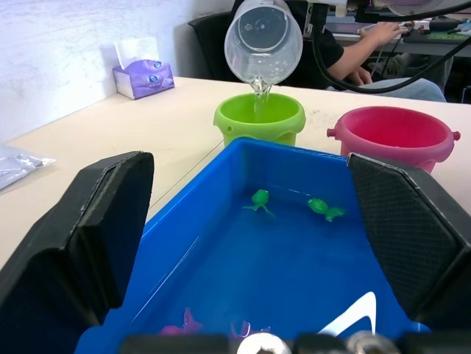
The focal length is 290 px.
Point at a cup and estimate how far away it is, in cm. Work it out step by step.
Location: (263, 40)
Endpoints: (224, 42), (302, 42)
Span in pixels = 302 - 224 = 78 px
True span ≈ 9.8 cm
Distance = focal length · true span / span in pixels = 290 · 9.8 / 78 = 36.4 cm
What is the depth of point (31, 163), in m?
0.464
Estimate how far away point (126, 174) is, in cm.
7.2
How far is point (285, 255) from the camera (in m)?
0.280
